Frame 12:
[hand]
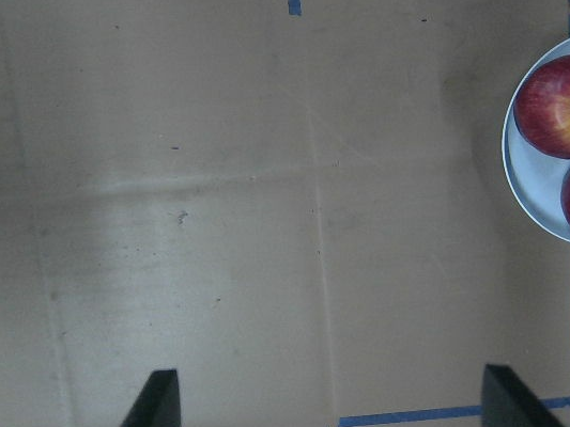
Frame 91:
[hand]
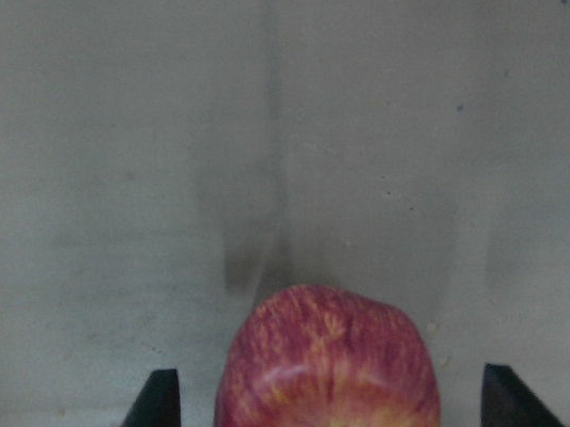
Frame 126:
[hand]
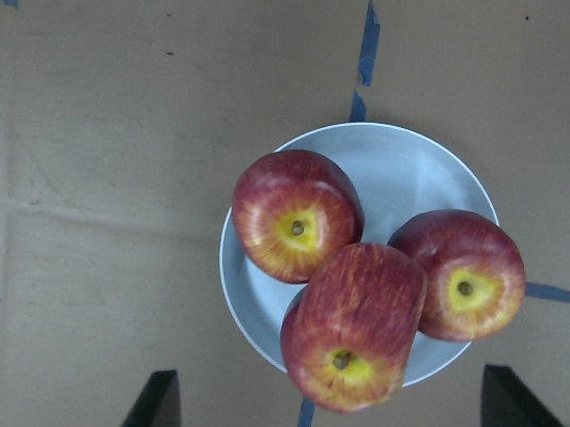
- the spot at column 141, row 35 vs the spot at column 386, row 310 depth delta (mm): 86
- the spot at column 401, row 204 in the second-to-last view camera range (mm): 167
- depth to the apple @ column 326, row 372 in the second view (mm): 115
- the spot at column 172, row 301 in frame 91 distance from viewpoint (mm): 173
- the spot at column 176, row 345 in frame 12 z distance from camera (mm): 456
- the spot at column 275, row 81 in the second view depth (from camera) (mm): 160
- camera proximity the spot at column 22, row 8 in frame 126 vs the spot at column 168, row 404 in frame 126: spot at column 168, row 404 in frame 126
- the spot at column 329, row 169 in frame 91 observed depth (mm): 165
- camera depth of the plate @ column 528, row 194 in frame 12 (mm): 420
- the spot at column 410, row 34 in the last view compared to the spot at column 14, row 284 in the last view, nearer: spot at column 410, row 34 in the last view
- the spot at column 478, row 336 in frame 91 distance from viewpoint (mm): 175
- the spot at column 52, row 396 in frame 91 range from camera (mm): 180
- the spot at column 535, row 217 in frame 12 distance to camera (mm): 413
